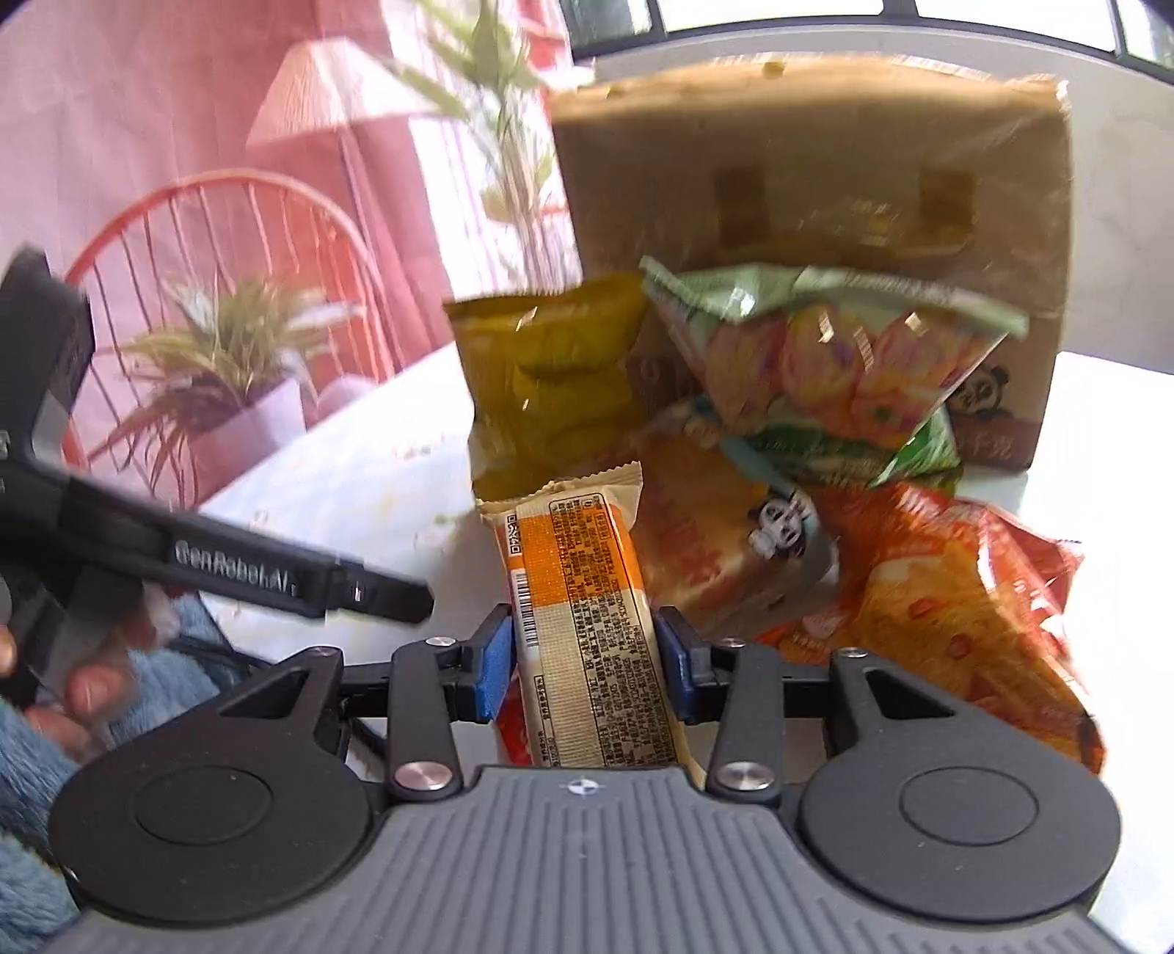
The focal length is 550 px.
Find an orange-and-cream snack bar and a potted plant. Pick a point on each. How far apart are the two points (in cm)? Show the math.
Orange-and-cream snack bar: pixel (579, 610), depth ~ 12.6 cm
Potted plant: pixel (214, 366), depth ~ 44.8 cm
Difference across the image ~ 39.8 cm
Depth difference = 44.8 - 12.6 = 32.2 cm
Straight-line distance = sqrt(difference across the image**2 + depth difference**2) = sqrt(39.8**2 + 32.2**2) = 51.2 cm
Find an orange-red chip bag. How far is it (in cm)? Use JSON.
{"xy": [946, 602], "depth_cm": 13.5}
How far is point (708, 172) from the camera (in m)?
0.250
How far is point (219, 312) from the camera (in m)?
0.438
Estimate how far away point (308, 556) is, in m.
0.151
